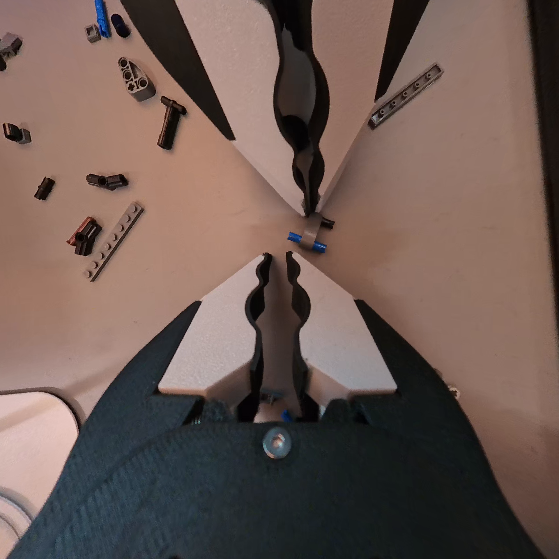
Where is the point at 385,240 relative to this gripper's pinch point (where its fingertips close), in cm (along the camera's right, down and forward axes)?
(6.7, -0.9, -0.3)

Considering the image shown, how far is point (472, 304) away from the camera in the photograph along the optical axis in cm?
14.6

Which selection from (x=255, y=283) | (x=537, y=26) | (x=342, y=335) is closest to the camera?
(x=342, y=335)

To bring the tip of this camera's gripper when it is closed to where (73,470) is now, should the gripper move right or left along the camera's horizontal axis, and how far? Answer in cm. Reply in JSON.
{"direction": "left", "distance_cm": 4.3}

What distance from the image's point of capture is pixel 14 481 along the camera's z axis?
0.178 meters

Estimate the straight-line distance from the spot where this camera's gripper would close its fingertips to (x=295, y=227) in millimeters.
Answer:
21

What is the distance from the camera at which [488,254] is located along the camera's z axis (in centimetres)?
14.4

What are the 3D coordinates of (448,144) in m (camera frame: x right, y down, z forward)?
(0.103, -0.082, 0.142)

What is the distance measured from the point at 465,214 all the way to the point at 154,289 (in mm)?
208

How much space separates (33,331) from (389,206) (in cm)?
26.7

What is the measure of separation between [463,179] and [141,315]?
0.228 meters

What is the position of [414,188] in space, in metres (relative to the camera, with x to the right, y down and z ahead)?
(0.084, -0.057, 0.146)

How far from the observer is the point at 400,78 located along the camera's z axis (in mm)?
143

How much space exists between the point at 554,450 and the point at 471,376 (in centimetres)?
6.7

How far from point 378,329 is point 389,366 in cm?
1.5

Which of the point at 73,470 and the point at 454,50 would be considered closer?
the point at 73,470

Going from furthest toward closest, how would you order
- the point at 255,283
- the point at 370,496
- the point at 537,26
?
the point at 537,26, the point at 255,283, the point at 370,496

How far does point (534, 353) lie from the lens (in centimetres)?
14.4

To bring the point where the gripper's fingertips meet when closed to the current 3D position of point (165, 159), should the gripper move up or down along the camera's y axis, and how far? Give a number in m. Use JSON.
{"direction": "up", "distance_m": 0.066}

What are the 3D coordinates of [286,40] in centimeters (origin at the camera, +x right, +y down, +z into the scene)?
(0.5, -14.9, 14.7)

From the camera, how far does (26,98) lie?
0.540ft

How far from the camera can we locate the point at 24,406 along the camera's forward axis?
0.175 m

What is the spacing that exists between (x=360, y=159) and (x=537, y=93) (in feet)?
0.343

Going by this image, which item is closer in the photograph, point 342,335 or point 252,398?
point 342,335

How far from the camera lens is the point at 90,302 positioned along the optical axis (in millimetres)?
169

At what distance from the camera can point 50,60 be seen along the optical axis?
0.161 m

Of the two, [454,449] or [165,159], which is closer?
[454,449]
